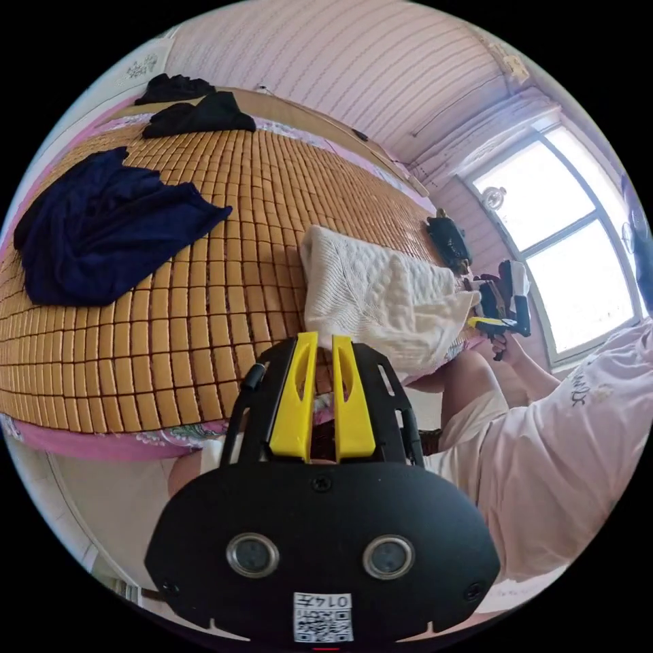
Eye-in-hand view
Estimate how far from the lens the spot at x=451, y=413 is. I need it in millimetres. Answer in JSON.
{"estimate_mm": 509}
